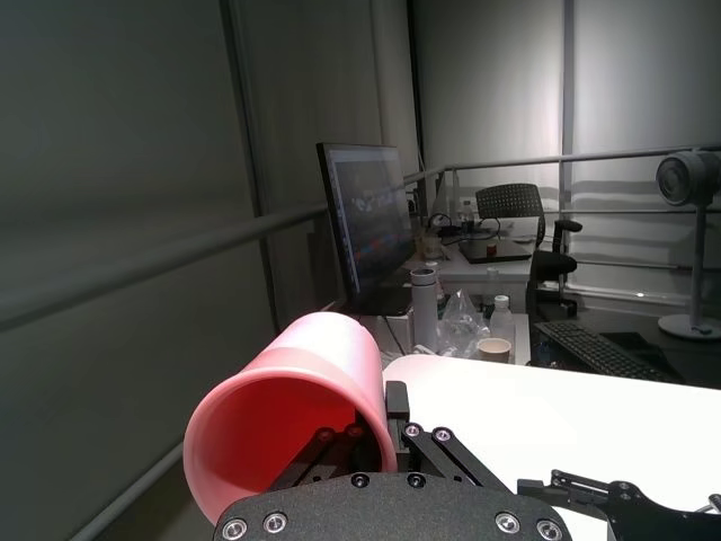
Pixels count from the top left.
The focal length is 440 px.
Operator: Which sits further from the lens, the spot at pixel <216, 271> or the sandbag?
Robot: I don't see the sandbag anywhere in the frame.
Operator: Where in the image do you see a monitor, and how far from the camera (in feet)?
Robot: <366, 225>, 3.7 feet
